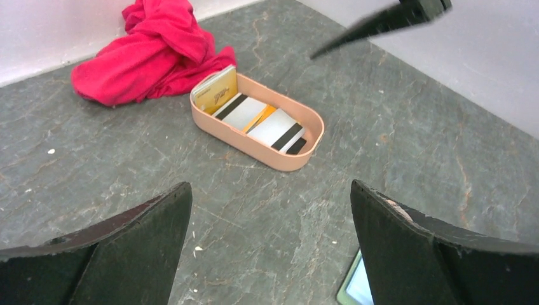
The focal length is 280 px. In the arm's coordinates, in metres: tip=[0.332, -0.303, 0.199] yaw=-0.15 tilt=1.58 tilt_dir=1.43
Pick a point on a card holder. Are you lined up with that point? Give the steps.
Card holder: pixel (285, 162)
Going straight down, the gripper lands at: (248, 281)
Offset right in the picture ≈ 0.039 m
Offset up in the picture ≈ 0.138 m
Picture right, in the arm's axes = (cos(yaw), sin(yaw)) = (cos(-0.15), sin(-0.15)) = (0.989, -0.149)
Picture up, in the arm's axes = (-sin(yaw), cos(yaw)) = (0.149, 0.989)
Move = offset right × picture right + offset up × picture up = 0.039 × (0.989, -0.149) + 0.138 × (0.149, 0.989) = (0.059, 0.131) m
Goal = tip + move = (0.332, -0.303) + (0.059, 0.131) = (0.391, -0.172) m
Distance to move = √(0.059² + 0.131²) = 0.144 m
Lined up (within 0.02 m)? 0.144 ≥ 0.02, so no
